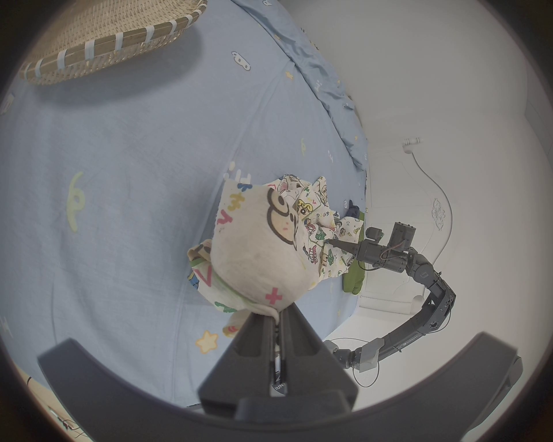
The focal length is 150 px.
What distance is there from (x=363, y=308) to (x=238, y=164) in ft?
3.747

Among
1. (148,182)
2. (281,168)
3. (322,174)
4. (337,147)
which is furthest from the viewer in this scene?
(337,147)

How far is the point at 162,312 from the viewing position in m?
0.124

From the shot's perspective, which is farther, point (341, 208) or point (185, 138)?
point (341, 208)

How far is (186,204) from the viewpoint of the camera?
0.155m

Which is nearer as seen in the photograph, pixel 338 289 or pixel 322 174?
pixel 322 174

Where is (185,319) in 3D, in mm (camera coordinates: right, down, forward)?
(-110, 119, 142)

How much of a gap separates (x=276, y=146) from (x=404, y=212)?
1095mm

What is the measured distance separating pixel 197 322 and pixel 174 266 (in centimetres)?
8.0

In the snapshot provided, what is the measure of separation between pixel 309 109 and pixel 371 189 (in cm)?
96.8

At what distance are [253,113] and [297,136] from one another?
0.475 ft

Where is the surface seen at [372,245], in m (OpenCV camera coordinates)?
(0.249, 0.064, 0.342)

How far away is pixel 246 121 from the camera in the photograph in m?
0.221

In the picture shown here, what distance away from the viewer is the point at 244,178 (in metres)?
0.219

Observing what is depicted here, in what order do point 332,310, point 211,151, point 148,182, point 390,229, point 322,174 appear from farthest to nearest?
1. point 390,229
2. point 332,310
3. point 322,174
4. point 211,151
5. point 148,182

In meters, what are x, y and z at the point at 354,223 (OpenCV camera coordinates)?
(0.317, 0.009, 0.568)

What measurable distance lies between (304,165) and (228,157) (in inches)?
8.49

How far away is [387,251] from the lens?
316 millimetres

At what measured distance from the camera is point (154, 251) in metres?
0.127

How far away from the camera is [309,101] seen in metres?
0.409

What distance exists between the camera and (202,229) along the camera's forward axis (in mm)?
170

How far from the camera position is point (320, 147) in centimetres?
44.3

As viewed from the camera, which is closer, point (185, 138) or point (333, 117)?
point (185, 138)
